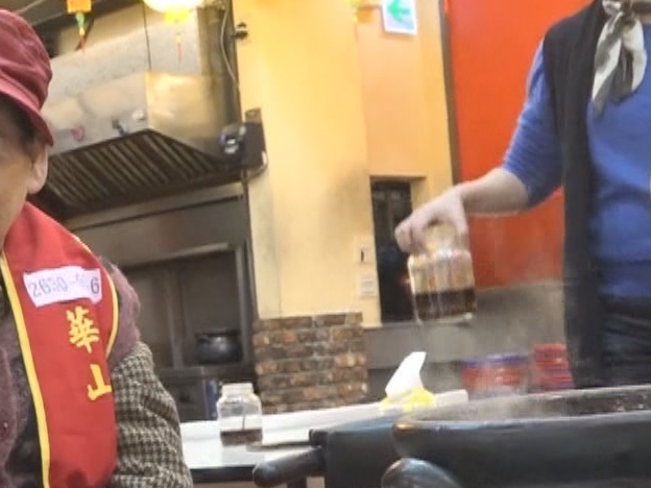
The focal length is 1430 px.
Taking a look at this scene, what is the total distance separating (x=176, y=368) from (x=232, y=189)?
1.13 meters

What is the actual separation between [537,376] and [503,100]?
3.63 m

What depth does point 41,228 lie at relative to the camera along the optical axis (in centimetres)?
224

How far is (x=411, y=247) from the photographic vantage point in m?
3.32

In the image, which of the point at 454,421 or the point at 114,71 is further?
the point at 114,71

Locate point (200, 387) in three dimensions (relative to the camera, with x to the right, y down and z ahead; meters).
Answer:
(-0.71, 0.82, 8.10)

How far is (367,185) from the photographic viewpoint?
8620 millimetres

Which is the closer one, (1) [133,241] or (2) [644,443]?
(2) [644,443]

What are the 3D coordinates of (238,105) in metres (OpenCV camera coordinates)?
(-0.50, -0.78, 8.20)

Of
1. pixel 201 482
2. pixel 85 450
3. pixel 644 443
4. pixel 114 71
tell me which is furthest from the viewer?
pixel 114 71

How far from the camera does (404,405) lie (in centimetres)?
336

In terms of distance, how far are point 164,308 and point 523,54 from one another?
2641 millimetres

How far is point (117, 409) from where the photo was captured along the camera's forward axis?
7.22 ft

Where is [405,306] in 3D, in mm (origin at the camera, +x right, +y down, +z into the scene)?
(465, 375, 8643)

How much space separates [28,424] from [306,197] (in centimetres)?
627

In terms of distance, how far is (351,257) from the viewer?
8477mm

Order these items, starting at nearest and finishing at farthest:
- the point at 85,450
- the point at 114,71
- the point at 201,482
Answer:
the point at 85,450 < the point at 201,482 < the point at 114,71

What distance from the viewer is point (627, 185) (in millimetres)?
3323

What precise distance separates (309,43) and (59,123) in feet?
5.37

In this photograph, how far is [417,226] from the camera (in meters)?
3.17

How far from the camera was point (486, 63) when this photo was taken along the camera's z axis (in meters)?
9.09

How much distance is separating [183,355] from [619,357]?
18.5 feet

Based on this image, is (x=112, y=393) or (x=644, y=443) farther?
(x=112, y=393)
